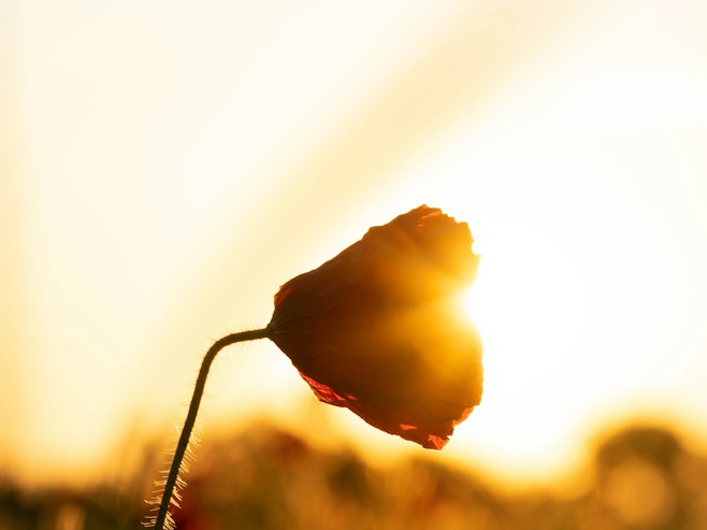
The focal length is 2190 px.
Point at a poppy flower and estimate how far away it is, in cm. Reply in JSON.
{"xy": [390, 327], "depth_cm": 45.3}
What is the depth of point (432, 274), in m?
0.444
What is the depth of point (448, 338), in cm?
46.1
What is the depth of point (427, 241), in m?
0.447
